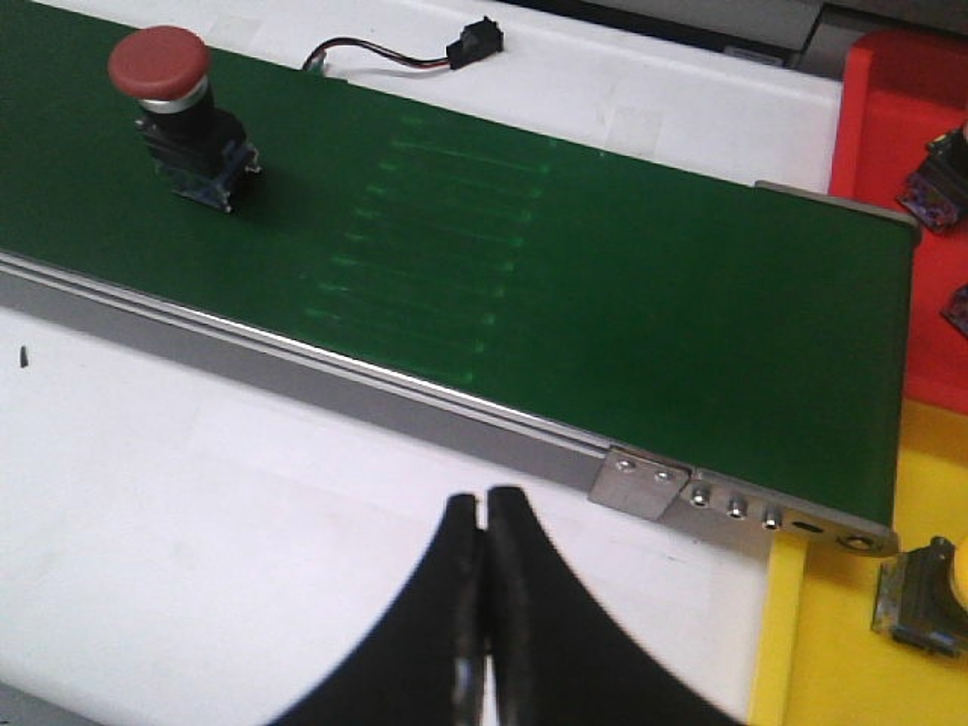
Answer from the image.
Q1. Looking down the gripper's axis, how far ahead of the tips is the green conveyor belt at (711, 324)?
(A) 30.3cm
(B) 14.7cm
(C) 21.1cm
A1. C

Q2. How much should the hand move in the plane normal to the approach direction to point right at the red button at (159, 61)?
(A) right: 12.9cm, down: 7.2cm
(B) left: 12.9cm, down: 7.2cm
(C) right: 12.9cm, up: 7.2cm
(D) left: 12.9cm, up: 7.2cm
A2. D

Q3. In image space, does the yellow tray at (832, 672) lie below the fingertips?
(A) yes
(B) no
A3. A

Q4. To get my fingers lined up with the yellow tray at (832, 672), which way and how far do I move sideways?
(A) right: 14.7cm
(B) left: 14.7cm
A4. A

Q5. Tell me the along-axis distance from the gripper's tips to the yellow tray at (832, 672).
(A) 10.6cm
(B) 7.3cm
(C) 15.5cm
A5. C

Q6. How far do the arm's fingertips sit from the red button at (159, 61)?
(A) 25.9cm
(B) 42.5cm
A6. A

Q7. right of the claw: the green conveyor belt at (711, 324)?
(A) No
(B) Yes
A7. B

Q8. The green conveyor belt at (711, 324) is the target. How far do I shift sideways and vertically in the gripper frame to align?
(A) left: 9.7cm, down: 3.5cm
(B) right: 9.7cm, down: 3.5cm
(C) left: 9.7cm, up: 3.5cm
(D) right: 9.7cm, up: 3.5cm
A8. B

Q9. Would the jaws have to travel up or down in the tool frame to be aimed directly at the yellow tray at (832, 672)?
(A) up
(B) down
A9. B

